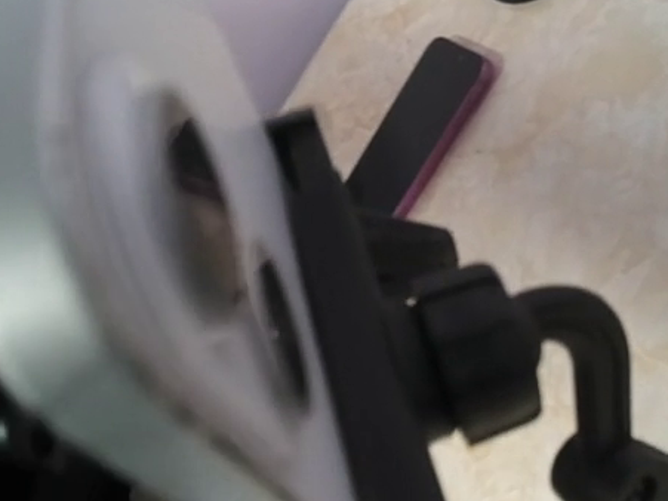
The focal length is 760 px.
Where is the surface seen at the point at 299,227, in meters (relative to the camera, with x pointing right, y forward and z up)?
(-0.005, 0.114, 0.003)

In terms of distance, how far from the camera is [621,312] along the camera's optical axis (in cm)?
32.1

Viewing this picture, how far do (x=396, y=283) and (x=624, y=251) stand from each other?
21.7cm

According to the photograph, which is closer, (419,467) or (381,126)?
(419,467)

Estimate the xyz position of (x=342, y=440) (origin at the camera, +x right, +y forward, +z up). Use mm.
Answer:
(1, 92, -23)

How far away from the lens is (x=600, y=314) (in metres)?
0.117

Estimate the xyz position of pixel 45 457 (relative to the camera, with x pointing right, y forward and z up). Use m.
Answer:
(-0.053, 0.131, -0.038)

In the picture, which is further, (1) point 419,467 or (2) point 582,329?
(2) point 582,329

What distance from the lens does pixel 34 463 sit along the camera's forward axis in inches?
5.06

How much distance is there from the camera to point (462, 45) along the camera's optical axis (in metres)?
0.479

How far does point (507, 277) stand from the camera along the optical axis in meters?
0.382

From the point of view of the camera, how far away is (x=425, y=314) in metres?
0.101

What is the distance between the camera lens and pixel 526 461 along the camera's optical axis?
0.333 m

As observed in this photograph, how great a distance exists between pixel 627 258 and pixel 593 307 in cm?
23.0

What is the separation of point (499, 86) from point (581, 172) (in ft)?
0.315

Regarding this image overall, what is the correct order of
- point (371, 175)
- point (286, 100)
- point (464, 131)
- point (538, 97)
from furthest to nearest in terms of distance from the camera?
point (286, 100) > point (371, 175) > point (464, 131) > point (538, 97)

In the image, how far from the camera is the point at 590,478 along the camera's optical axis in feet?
0.456

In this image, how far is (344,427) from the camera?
92 millimetres

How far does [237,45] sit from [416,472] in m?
0.620

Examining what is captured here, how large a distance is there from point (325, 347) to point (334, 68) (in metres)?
0.532

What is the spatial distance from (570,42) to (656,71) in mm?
67

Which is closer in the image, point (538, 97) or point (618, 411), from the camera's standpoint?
point (618, 411)

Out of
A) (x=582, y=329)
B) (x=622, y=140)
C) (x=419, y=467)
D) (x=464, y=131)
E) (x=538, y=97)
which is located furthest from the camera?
(x=464, y=131)
